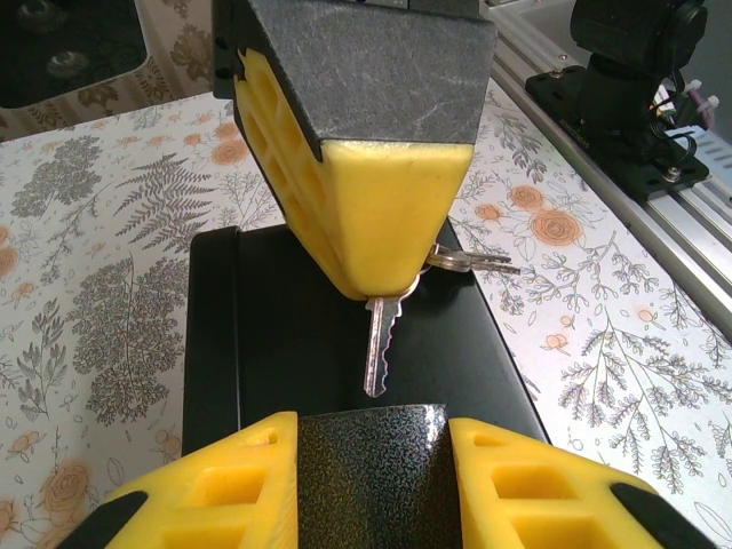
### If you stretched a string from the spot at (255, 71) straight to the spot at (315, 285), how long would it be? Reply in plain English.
Between the spot at (255, 71) and the spot at (315, 285), the distance is 0.062 meters.

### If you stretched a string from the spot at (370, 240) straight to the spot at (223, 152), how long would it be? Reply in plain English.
Between the spot at (370, 240) and the spot at (223, 152), the distance is 0.422 meters.

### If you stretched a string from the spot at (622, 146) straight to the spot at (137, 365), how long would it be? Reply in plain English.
Between the spot at (622, 146) and the spot at (137, 365), the distance is 0.446 meters.

